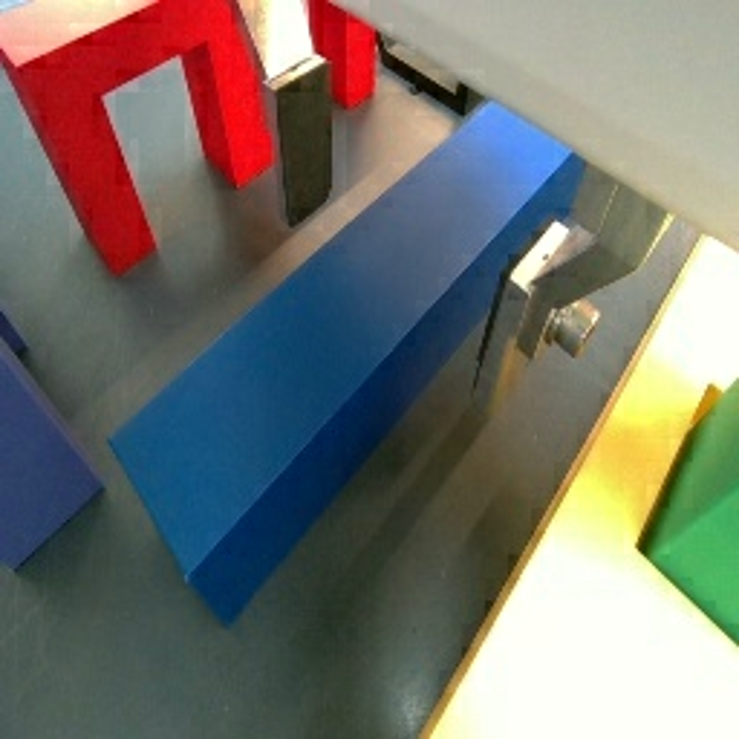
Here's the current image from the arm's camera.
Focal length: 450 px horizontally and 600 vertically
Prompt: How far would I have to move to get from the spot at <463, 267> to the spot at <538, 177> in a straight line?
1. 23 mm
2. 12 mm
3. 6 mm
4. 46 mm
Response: 4.

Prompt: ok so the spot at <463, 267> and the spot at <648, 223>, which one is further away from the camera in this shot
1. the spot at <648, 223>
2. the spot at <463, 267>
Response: 2.

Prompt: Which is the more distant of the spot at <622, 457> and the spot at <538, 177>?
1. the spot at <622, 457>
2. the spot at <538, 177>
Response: 2.

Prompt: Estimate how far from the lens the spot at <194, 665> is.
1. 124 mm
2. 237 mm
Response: 1.

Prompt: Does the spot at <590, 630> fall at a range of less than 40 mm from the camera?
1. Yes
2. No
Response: 2.

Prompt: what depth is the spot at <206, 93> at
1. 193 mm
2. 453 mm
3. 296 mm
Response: 1.

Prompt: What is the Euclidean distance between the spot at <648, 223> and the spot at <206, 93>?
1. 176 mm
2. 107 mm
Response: 1.

